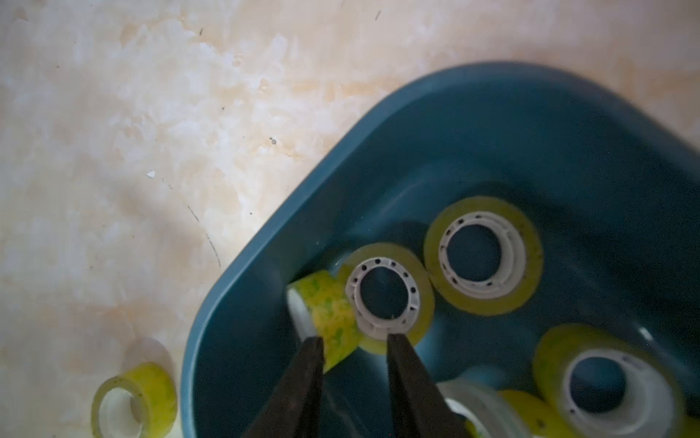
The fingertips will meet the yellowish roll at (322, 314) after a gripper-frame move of 0.013 m to the left, 0.004 m up and 0.016 m forward.
